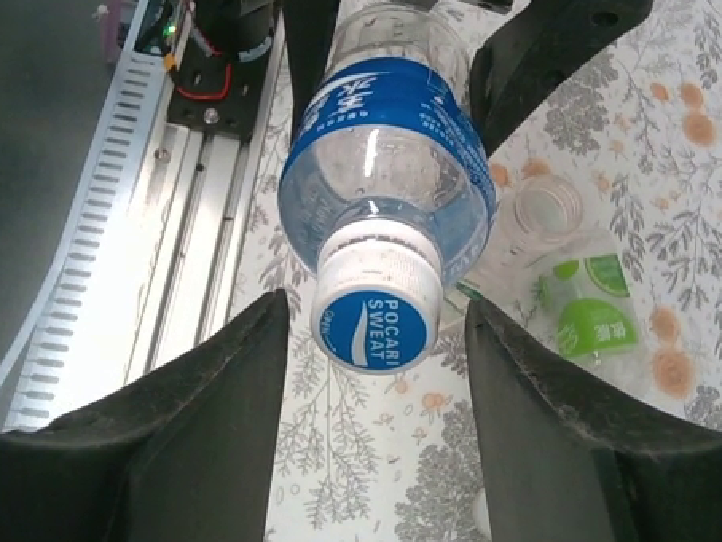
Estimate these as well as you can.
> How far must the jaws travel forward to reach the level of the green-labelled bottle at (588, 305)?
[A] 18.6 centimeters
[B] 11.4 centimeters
A
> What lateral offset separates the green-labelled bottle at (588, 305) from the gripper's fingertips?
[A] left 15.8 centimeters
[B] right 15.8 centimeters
B
